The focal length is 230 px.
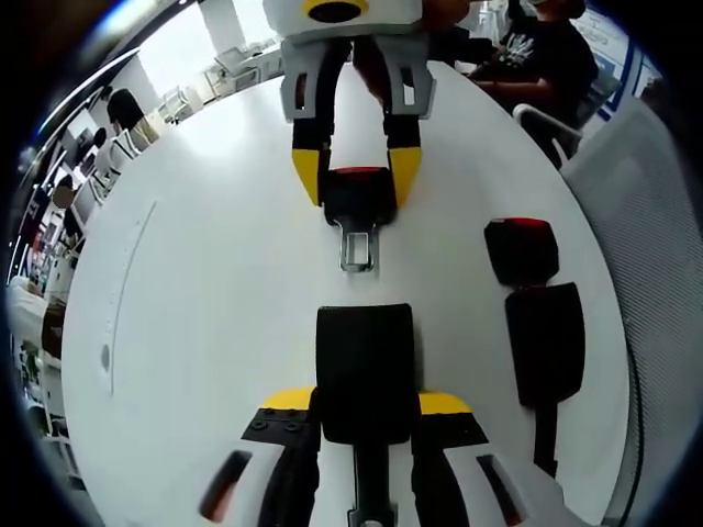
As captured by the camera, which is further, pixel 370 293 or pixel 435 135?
pixel 435 135

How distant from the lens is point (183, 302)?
15.6 centimetres

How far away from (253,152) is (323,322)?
0.240m

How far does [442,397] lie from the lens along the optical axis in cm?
8.7

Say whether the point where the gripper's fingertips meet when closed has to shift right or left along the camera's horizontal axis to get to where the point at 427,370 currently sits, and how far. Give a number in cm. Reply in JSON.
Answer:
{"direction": "right", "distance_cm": 3.4}

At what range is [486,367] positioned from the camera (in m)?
0.120

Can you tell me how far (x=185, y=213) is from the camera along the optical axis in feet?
0.662

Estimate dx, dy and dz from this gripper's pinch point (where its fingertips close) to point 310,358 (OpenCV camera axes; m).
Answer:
(-0.035, -0.011, 0.017)

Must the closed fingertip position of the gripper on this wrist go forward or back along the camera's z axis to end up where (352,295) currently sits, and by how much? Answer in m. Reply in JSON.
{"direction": "forward", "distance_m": 0.030}

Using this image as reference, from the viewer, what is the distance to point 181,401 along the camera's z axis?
0.123m

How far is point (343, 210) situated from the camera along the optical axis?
153mm

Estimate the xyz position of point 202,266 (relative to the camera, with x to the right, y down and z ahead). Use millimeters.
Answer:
(-140, -12, 168)

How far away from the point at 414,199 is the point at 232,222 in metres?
0.160

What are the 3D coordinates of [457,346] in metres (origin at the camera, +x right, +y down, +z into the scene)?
(0.056, 0.040, 0.127)

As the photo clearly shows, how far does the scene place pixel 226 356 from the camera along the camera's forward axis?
0.447ft

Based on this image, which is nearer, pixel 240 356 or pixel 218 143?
pixel 240 356

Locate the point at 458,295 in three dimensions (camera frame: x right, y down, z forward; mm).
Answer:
(60, 10, 139)

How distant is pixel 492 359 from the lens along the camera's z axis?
0.121m

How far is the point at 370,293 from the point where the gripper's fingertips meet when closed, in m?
0.058

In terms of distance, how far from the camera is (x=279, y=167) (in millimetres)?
206

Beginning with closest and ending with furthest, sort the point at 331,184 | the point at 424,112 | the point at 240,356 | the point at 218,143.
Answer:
the point at 424,112 < the point at 240,356 < the point at 331,184 < the point at 218,143

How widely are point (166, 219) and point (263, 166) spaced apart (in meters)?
0.146

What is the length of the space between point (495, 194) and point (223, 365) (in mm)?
253

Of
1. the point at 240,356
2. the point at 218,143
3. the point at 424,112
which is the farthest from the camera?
the point at 218,143

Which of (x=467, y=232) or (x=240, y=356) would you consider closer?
(x=240, y=356)

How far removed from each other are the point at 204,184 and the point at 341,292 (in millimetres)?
227

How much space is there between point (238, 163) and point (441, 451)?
30.8cm
